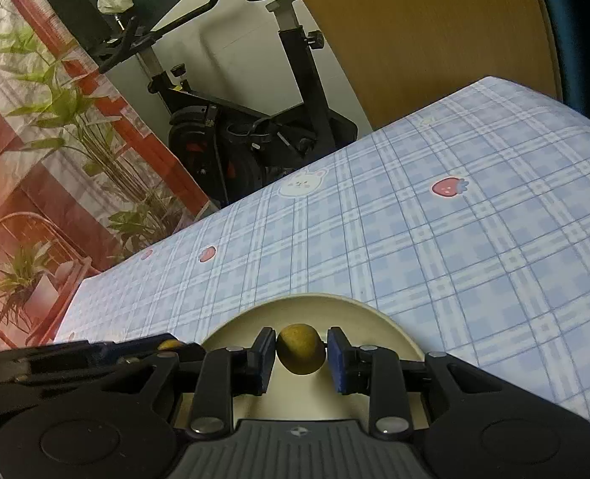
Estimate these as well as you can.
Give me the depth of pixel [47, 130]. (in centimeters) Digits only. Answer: 75.1
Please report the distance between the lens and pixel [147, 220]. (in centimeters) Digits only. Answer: 106.0
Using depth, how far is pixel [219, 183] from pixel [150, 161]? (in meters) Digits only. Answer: 0.333
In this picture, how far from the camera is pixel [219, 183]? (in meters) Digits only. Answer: 1.308
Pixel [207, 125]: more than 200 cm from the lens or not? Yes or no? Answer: No.
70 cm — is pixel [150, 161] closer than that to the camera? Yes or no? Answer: No.
